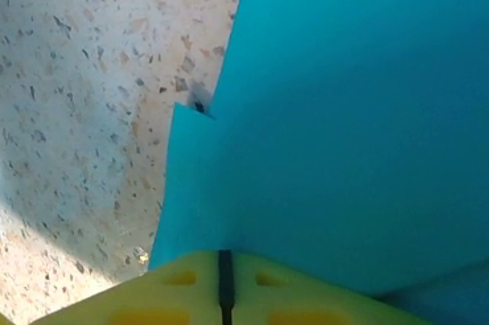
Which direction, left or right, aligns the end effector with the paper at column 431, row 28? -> Right
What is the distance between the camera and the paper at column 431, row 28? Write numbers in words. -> Six centimetres
